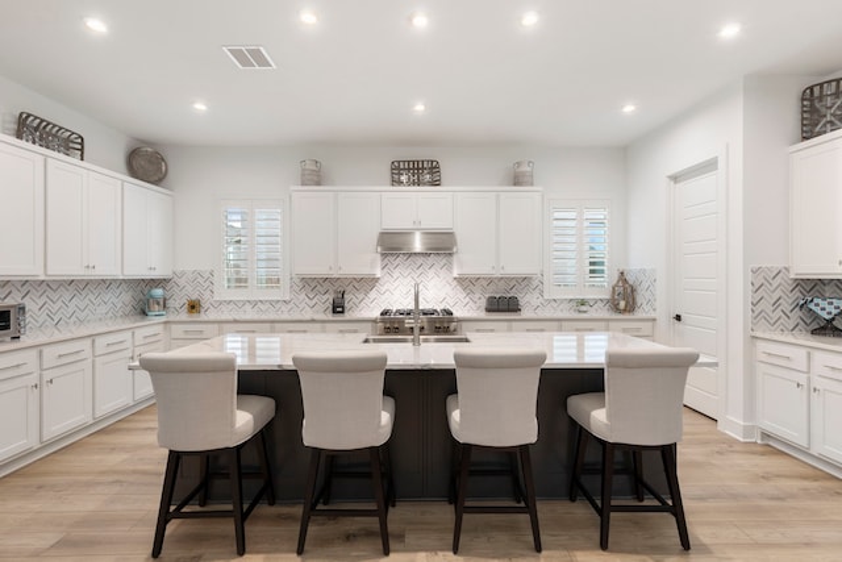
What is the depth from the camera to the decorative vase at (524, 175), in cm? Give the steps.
Edge pixels: (524, 160), (524, 186)
Physical span across the line of sight ≈ 33.0 cm
Apparent span = 186 − 160 = 26 px
Focal length ≈ 420 px
Depth = focal length × physical span / apparent span = 420 × 33.0 / 26 = 533.1 cm
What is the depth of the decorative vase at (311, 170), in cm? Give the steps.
Edge pixels: (310, 158), (310, 186)
Physical span across the line of sight ≈ 33.5 cm
Apparent span = 186 − 158 = 28 px
Depth = focal length × physical span / apparent span = 420 × 33.5 / 28 = 502.5 cm
